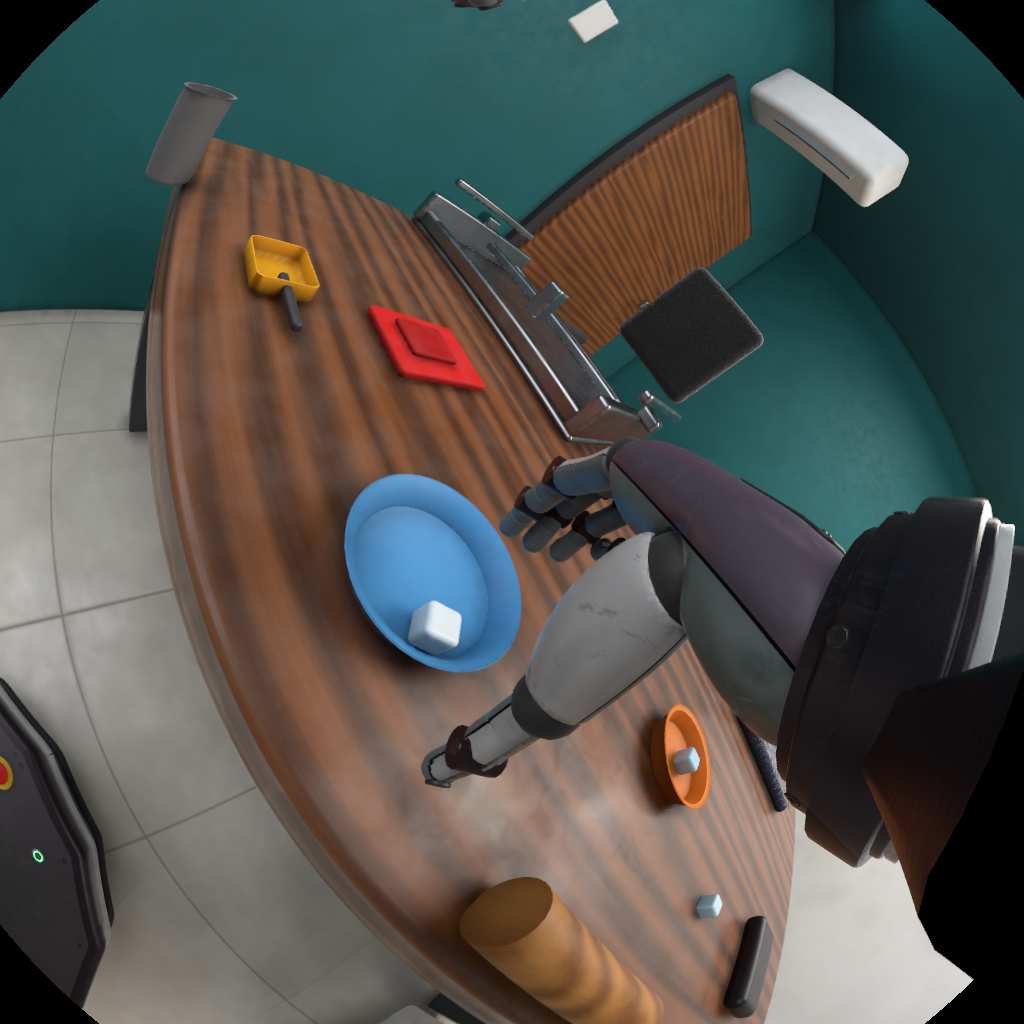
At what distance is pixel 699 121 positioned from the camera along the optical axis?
3.212 feet

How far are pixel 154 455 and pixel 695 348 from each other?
6.041 feet

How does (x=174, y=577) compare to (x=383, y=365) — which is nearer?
(x=174, y=577)

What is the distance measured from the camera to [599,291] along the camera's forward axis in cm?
207.6

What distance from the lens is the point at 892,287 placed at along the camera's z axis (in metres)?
1.72

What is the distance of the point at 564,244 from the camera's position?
1569 mm

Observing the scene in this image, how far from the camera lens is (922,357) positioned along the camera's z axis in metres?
1.85

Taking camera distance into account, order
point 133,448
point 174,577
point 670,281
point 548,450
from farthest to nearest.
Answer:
point 670,281 → point 133,448 → point 548,450 → point 174,577

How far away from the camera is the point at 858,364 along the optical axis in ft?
7.71

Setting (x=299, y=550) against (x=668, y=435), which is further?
(x=668, y=435)

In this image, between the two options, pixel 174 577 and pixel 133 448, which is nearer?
pixel 174 577

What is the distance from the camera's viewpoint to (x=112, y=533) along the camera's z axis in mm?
565

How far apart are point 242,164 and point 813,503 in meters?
3.94

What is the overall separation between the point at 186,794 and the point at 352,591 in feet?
2.52

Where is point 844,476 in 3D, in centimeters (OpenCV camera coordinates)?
(288.6, -30.8, 258.3)

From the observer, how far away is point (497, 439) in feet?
1.47

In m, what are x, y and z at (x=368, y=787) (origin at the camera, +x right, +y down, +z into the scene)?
(-0.073, 0.139, 0.158)

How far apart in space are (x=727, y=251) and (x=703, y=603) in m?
3.20

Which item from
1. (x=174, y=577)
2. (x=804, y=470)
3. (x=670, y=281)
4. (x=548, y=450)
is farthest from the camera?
(x=804, y=470)

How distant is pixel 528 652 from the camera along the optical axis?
0.988ft

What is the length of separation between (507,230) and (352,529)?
1740 mm

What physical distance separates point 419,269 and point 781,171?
2777 mm

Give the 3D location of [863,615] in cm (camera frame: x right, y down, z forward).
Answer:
(4.7, 1.4, 3.7)
